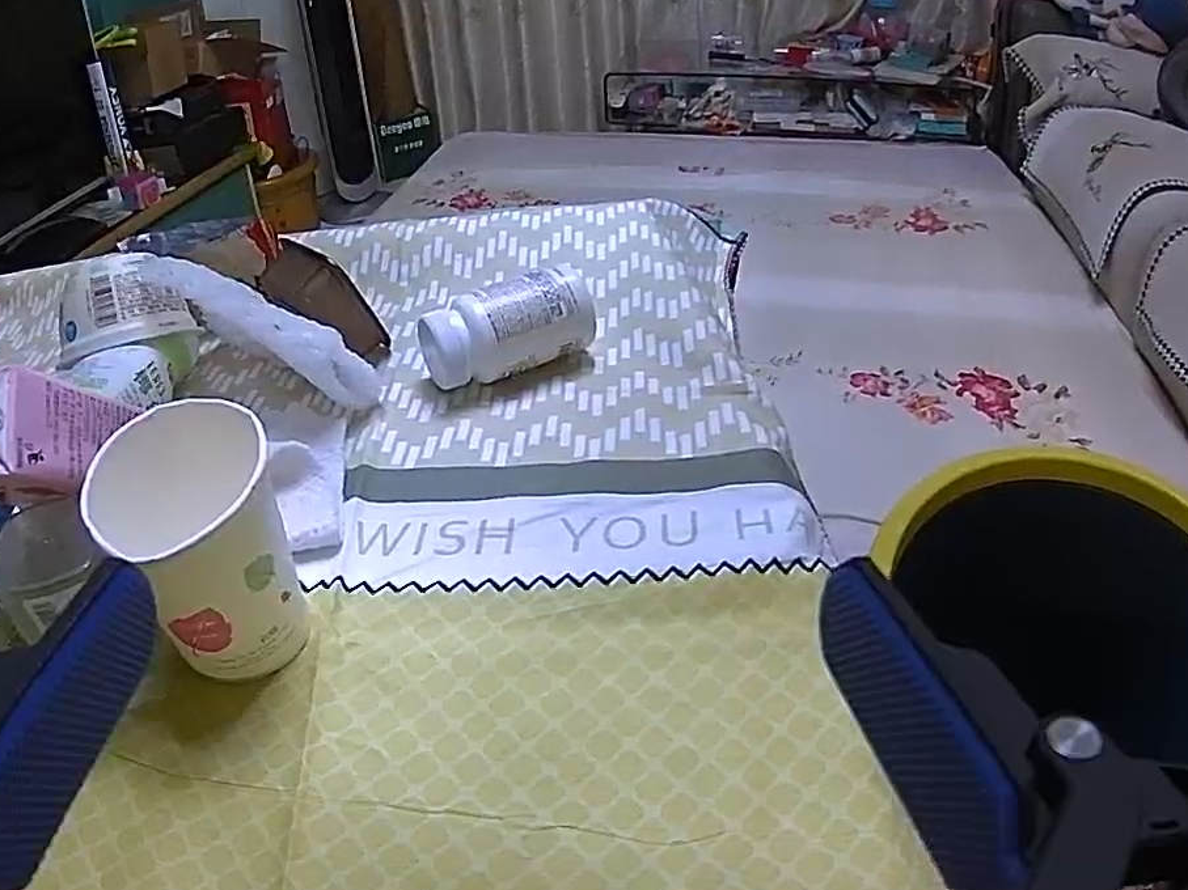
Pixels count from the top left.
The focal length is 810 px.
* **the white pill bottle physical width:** 4.7cm.
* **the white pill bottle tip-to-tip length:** 8.9cm.
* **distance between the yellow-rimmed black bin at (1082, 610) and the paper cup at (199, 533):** 47.6cm.
